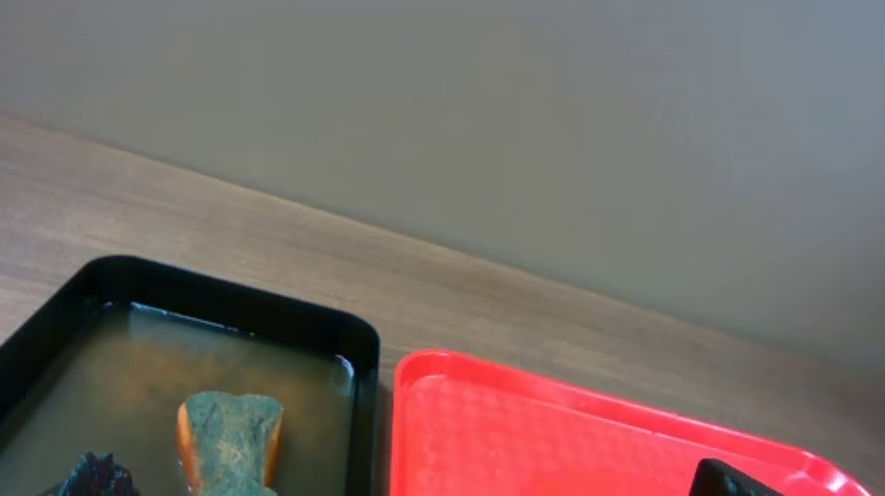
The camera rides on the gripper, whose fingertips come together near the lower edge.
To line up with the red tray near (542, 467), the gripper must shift right.
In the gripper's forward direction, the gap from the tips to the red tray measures 21 centimetres.
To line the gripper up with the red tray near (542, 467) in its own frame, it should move 9 centimetres to the right and 19 centimetres down.
